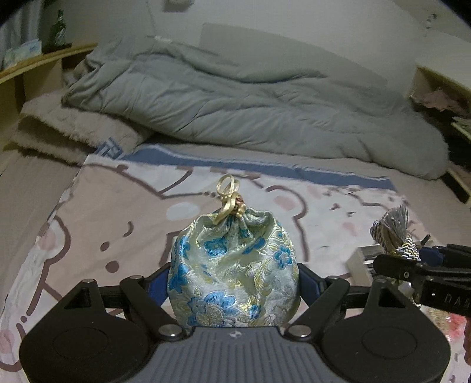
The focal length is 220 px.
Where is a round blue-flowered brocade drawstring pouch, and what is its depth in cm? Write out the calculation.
Position in the image: (232, 265)
Opposite edges: (171, 251), (294, 250)
Span in pixels = sqrt((294 - 171)**2 + (251 - 250)**2) = 123 px
Real span ~ 7.4 cm
Depth = focal length * real span / span in pixels = 220 * 7.4 / 123 = 13.2 cm
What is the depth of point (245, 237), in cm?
13.4
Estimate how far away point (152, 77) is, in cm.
54.7
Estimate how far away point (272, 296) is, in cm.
11.7
